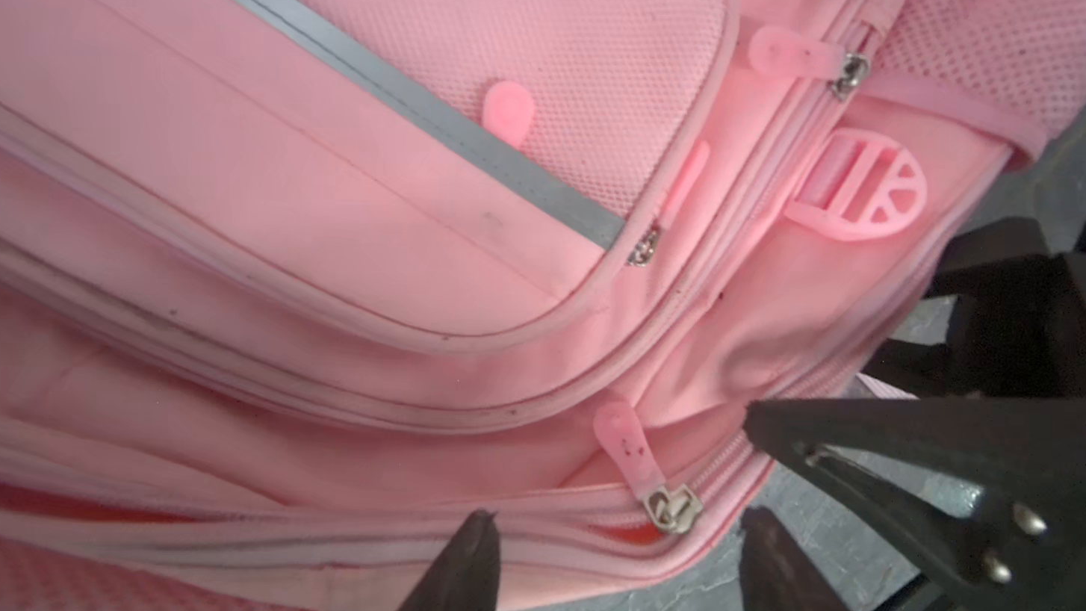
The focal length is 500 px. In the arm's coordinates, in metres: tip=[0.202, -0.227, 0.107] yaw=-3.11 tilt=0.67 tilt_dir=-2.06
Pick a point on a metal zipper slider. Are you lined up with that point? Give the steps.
Metal zipper slider: pixel (674, 507)
Spot straight below the gripper: (541, 441)
Error right in the picture ≈ 0.035 m
Error up in the picture ≈ -0.015 m
Picture right, in the arm's axes = (cos(yaw), sin(yaw)) = (cos(-3.11), sin(-3.11)) = (-1.000, -0.032)
Picture up, in the arm's axes = (-sin(yaw), cos(yaw)) = (0.032, -1.000)
Move = error right * picture right + error up * picture up = 0.035 * (-1.000, -0.032) + (-0.015) * (0.032, -1.000) = (-0.035, 0.014) m
Goal = tip + move = (0.202, -0.227) + (-0.035, 0.014) = (0.167, -0.213) m
Length of the move = sqrt((-0.035)^2 + 0.014^2) = 0.038 m
Lined up (within 0.02 m)? 0.038 >= 0.02, so no
